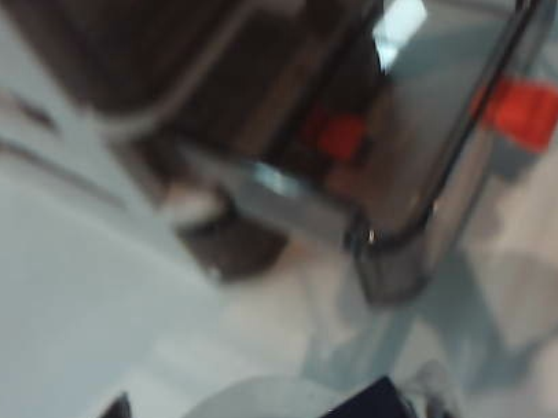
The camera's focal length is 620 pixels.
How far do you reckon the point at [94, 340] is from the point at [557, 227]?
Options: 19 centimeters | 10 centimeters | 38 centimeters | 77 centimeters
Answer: 19 centimeters
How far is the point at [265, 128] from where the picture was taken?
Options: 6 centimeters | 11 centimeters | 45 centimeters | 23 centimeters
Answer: 23 centimeters
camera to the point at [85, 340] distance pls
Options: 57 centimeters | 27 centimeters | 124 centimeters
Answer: 27 centimeters
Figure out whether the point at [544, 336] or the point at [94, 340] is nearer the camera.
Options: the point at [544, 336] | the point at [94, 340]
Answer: the point at [544, 336]
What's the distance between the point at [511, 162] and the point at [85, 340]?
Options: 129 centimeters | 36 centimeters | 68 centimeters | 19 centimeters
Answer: 19 centimeters
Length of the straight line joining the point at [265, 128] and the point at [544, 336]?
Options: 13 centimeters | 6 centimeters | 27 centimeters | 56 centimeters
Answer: 13 centimeters
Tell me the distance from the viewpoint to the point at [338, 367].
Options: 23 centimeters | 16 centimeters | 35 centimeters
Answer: 23 centimeters
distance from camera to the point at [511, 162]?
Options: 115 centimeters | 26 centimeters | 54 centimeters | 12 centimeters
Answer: 26 centimeters
